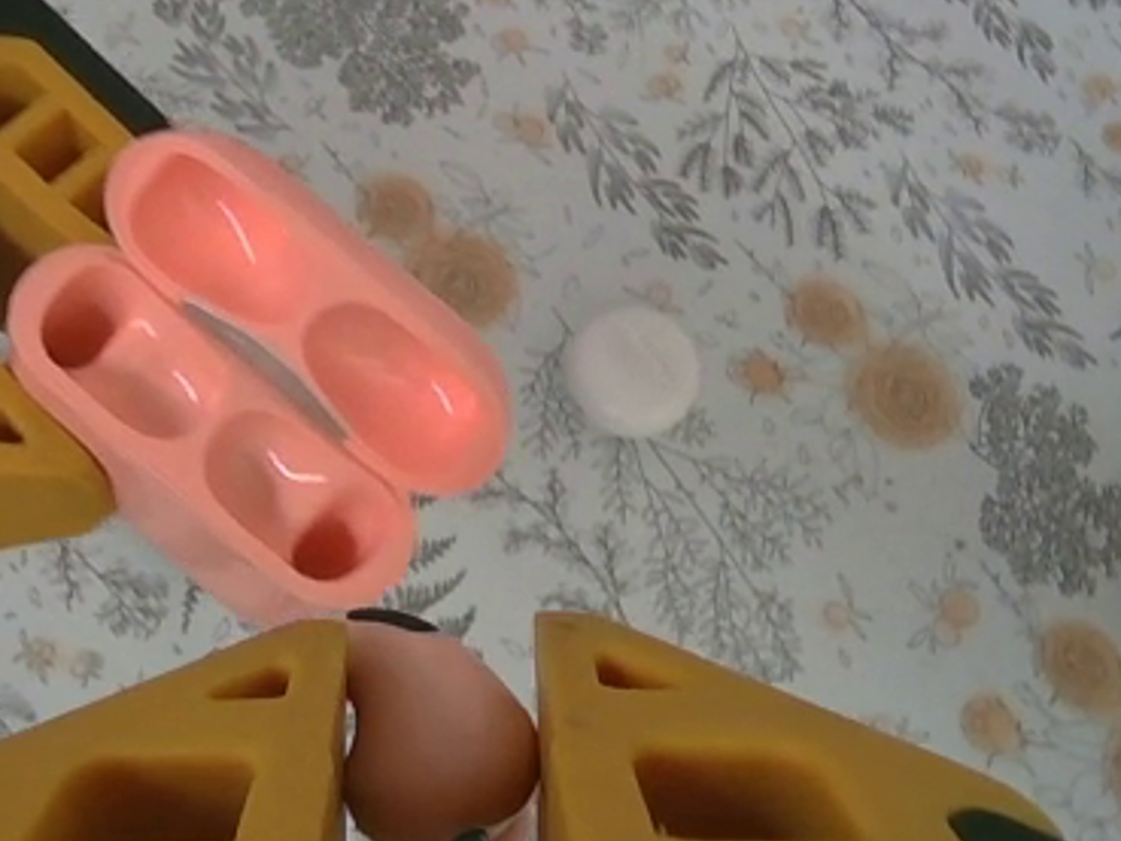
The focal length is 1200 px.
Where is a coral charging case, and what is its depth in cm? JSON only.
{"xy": [265, 384], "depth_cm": 15.3}
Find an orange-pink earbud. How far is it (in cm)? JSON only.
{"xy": [442, 769], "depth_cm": 8.4}
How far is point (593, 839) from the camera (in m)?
0.062
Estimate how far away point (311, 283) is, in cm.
14.8
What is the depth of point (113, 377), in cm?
15.3
